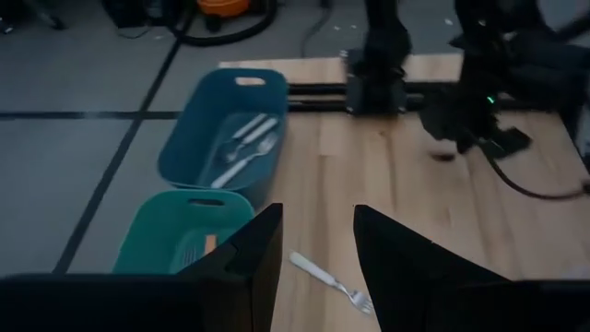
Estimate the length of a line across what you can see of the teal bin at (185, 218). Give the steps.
Real size ~ 18.5 cm
Edge pixels: (113, 270), (227, 192)
Size in pixels = sqrt((227 - 113)**2 + (270 - 192)**2) = 138 px
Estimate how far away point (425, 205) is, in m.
0.524
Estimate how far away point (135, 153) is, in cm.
180.5
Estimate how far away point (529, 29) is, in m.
0.368
